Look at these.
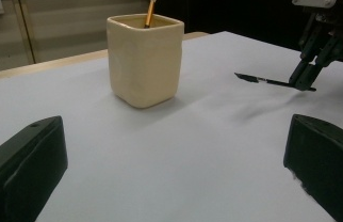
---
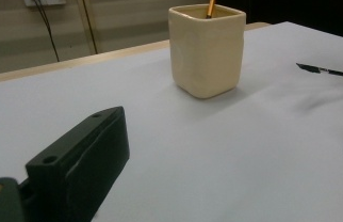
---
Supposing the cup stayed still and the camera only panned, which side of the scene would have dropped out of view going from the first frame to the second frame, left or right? right
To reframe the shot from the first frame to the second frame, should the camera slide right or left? left
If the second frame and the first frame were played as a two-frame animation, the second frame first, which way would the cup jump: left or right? left
